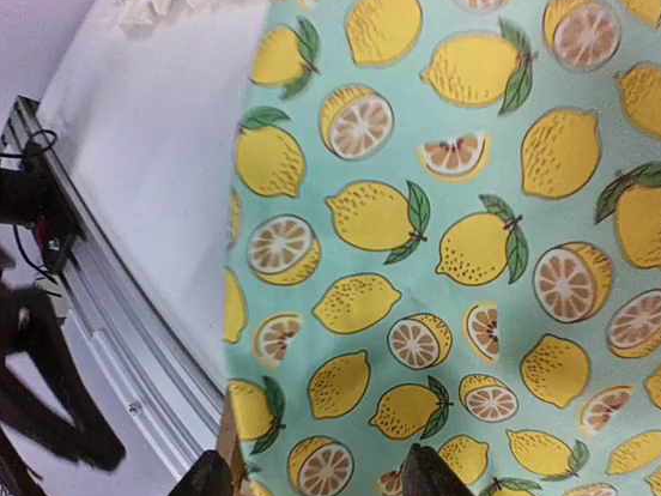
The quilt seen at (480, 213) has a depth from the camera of one hundred seven millimetres.
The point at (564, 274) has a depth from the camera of ninety-six millimetres.
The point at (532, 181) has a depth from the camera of ninety-seven millimetres.
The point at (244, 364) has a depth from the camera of one hundred twenty millimetres.
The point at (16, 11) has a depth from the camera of three hundred sixty-five millimetres.
